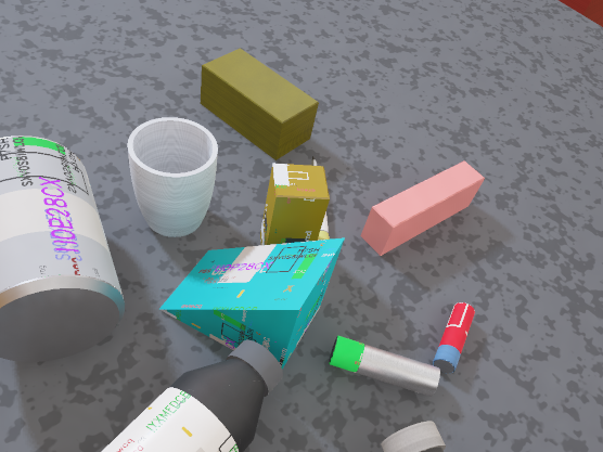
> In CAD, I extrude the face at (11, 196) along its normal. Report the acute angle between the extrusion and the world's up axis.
about 6 deg
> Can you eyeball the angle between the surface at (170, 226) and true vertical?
about 12 deg
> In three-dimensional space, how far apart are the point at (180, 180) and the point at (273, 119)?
about 11.9cm
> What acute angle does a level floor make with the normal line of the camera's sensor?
about 47 deg
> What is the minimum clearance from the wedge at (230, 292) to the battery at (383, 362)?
about 2.0cm
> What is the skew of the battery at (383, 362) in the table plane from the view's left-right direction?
about 15 deg
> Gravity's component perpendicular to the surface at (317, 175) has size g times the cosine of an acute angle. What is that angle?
about 0 deg
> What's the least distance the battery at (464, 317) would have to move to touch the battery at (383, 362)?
about 0.6cm
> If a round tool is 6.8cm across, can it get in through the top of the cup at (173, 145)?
no
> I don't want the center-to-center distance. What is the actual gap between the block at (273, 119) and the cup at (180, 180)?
about 7.2cm
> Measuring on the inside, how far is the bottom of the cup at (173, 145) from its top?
about 6.1cm
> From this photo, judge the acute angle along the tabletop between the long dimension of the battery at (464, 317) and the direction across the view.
about 64 deg
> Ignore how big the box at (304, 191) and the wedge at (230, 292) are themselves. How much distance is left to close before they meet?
about 0.9cm
